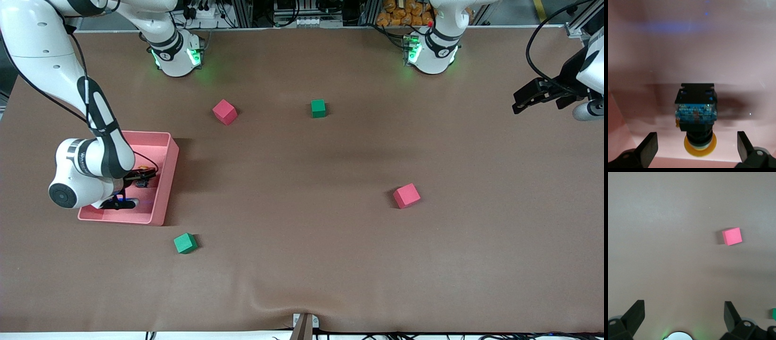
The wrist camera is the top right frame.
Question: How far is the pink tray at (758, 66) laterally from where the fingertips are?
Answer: right 5.7 centimeters

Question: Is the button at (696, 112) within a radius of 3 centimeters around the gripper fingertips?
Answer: no

